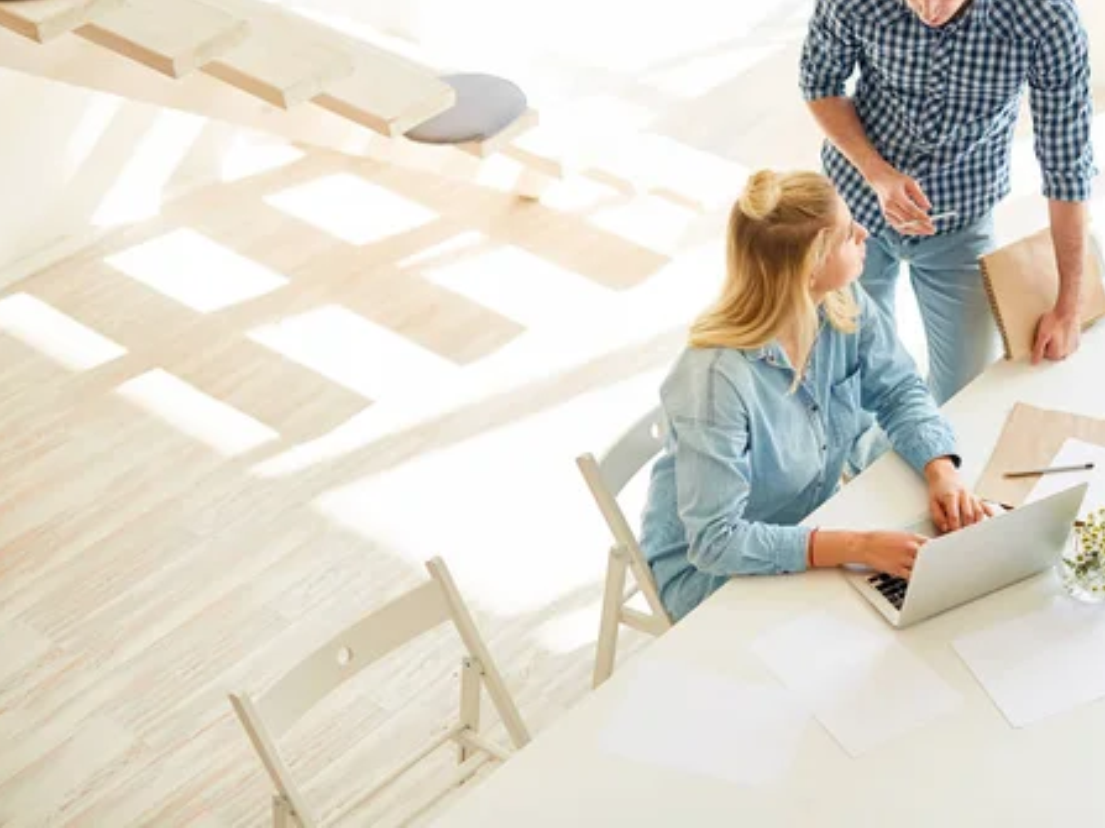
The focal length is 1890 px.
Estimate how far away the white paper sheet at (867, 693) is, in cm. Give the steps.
Edges: (797, 616), (907, 733)
Actual size across the view ≈ 23.6 cm
Size in the image = √((907 - 797)² + (733 - 616)²) = 161 px
Depth = focal length · actual size / size in the image = 1890 · 23.6 / 161 = 277.0 cm
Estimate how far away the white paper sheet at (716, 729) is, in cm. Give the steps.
Edges: (617, 703), (798, 747)
Actual size across the view ≈ 26.9 cm
Size in the image = √((798 - 617)² + (747 - 703)²) = 186 px
Depth = focal length · actual size / size in the image = 1890 · 26.9 / 186 = 273.3 cm
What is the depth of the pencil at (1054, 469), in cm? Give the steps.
Edges: (1003, 477), (1094, 464)
Actual size across the view ≈ 15.4 cm
Size in the image = √((1094 - 1003)² + (477 - 464)²) = 92 px
Depth = focal length · actual size / size in the image = 1890 · 15.4 / 92 = 316.4 cm
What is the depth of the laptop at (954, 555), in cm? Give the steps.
Edges: (852, 585), (1087, 491)
Actual size across the view ≈ 38.3 cm
Size in the image = √((1087 - 852)² + (585 - 491)²) = 253 px
Depth = focal length · actual size / size in the image = 1890 · 38.3 / 253 = 286.1 cm
